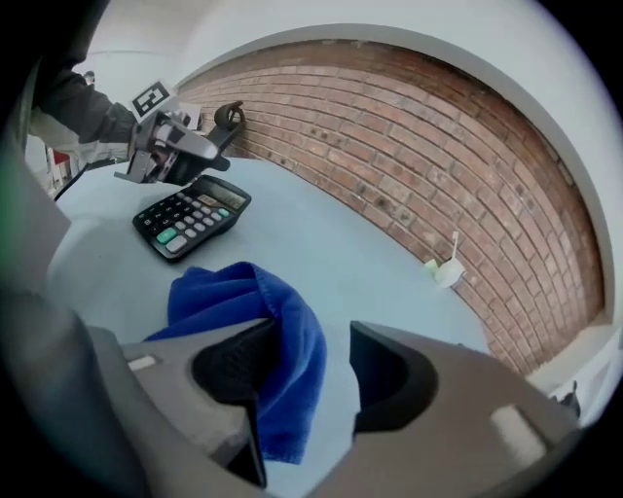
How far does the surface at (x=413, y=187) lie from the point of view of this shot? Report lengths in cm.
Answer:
43 cm
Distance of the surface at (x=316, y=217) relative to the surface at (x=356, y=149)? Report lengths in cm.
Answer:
34 cm
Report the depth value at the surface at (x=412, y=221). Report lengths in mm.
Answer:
464 mm
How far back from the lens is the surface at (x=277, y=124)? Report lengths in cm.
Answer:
61 cm
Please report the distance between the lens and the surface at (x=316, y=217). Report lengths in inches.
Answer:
16 in
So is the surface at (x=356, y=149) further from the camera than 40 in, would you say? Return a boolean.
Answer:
false
